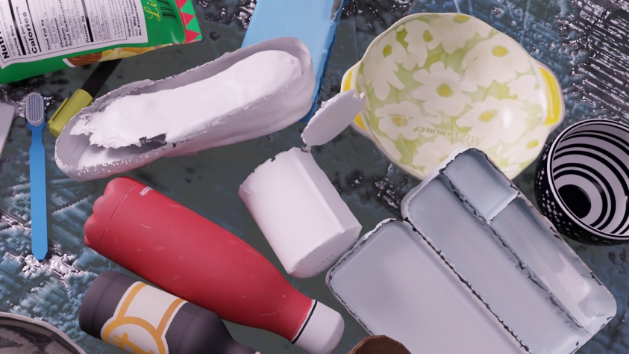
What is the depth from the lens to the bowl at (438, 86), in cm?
67.3
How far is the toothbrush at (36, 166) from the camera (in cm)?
64.1
